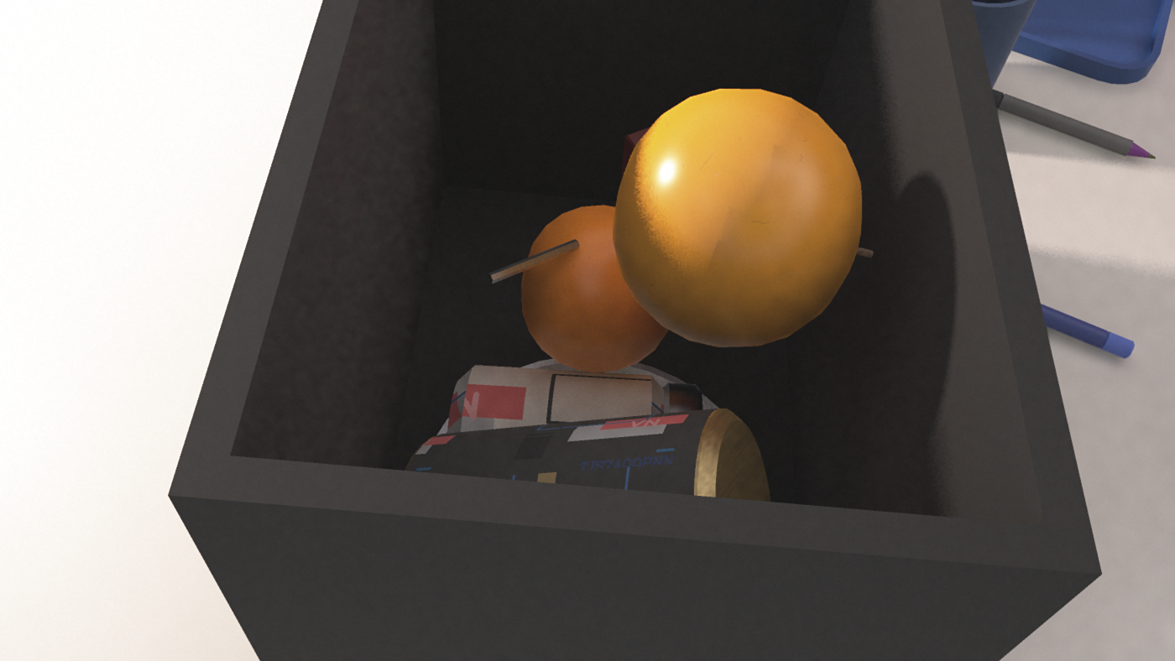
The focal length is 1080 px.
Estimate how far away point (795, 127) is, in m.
0.315
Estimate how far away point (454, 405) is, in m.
0.415
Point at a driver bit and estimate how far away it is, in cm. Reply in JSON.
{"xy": [533, 261], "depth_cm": 39.4}
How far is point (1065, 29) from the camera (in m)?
0.683
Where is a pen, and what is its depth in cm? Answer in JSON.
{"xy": [1068, 126], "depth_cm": 62.5}
